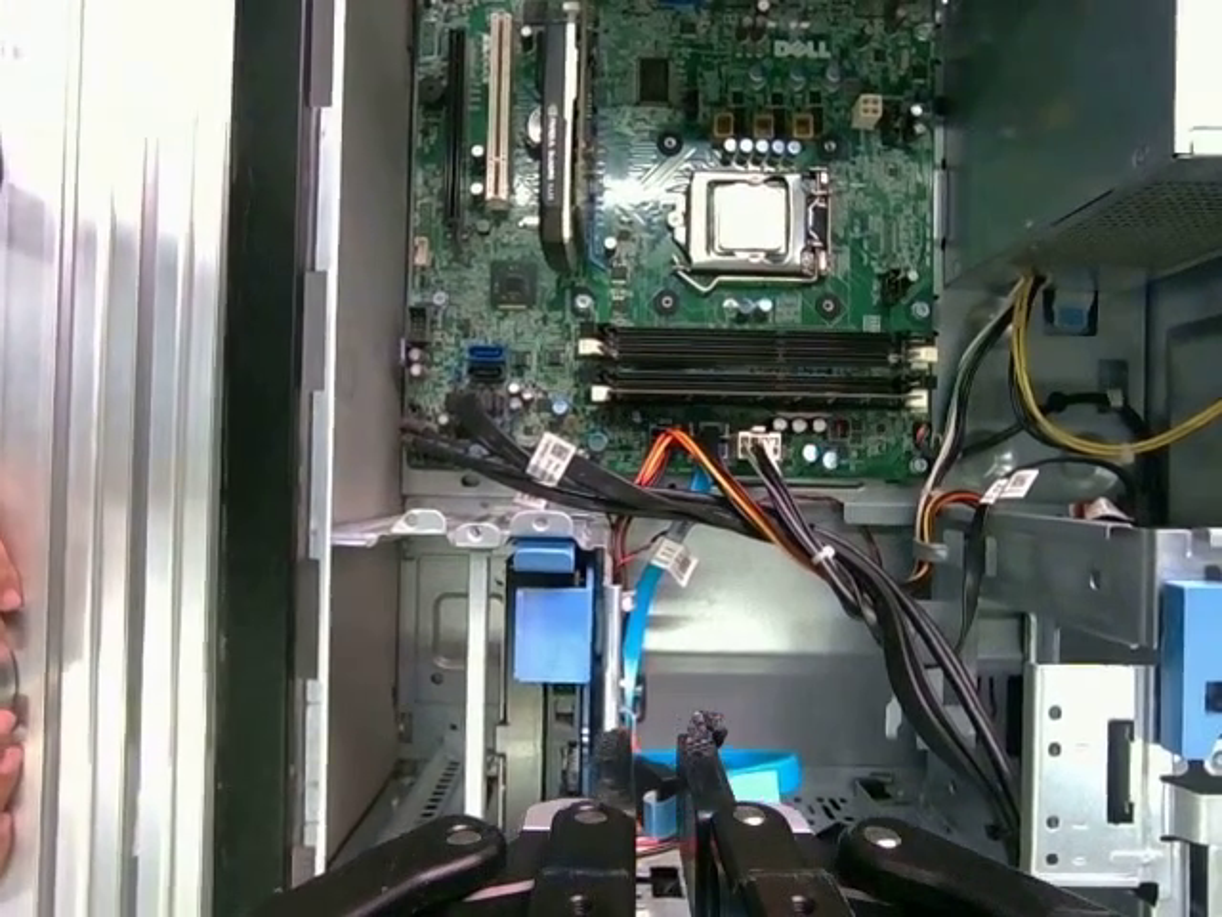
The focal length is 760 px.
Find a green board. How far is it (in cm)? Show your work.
Position in the image: (680, 71)
Endpoints: (413, 239), (932, 239)
Apparent size = 932 - 413 = 519 px
True size ≈ 24.2 cm
Depth = focal length × true size / apparent size = 760 × 24.2 / 519 = 35.4 cm
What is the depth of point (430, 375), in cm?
34.8
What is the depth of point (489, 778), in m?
0.215
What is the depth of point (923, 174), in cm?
35.2
